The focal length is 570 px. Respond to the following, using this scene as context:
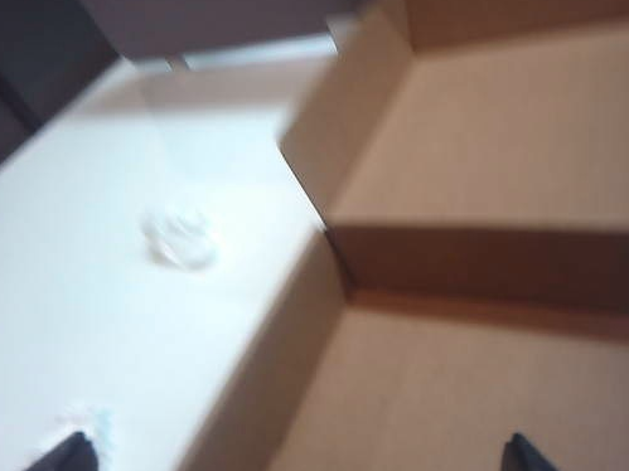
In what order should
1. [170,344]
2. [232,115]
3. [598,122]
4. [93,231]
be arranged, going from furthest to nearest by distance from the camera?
[232,115], [93,231], [170,344], [598,122]

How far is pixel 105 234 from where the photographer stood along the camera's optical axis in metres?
0.60

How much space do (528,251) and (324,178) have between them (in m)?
0.13

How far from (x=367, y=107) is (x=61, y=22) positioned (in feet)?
9.70

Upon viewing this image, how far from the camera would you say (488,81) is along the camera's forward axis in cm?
38.7

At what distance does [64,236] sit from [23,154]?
1.055ft

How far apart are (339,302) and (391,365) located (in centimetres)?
5.9

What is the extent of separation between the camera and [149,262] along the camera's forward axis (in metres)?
0.53

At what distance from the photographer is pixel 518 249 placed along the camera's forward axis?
0.970 feet

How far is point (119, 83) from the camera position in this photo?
929mm

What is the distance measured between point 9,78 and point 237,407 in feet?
9.49

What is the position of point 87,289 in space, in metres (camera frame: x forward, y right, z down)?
(0.539, -0.205, 0.049)

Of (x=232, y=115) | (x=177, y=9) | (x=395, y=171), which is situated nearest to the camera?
(x=395, y=171)

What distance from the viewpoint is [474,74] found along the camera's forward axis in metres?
0.40

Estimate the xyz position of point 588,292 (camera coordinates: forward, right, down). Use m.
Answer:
(0.295, 0.144, 0.030)

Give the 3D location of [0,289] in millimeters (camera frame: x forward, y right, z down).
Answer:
(610, -318, 54)

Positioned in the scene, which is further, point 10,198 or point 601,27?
point 10,198

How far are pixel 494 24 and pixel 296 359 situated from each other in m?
0.28

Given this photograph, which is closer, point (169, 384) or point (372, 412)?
point (372, 412)

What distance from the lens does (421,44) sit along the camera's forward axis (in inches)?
17.47

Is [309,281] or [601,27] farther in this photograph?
[601,27]

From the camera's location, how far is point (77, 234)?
0.62m

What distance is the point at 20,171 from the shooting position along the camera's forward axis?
32.67 inches
